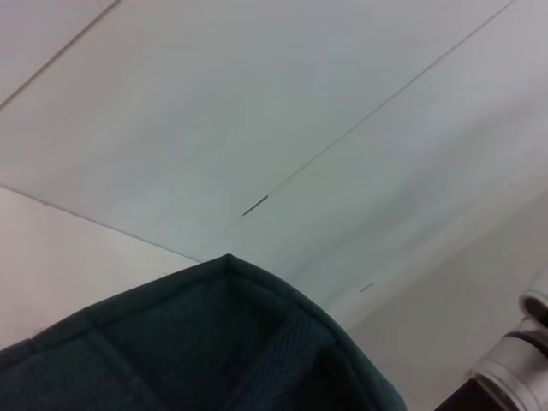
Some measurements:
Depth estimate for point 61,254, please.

Point 61,254 sits about 19.0 in away.

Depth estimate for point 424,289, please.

Point 424,289 sits about 66.4 in away.

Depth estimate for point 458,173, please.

Point 458,173 sits about 41.0 in away.

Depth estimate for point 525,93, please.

Point 525,93 sits about 34.8 in away.

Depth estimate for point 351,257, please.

Point 351,257 sits about 44.1 in away.

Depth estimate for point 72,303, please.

Point 72,303 sits about 17.7 in away.

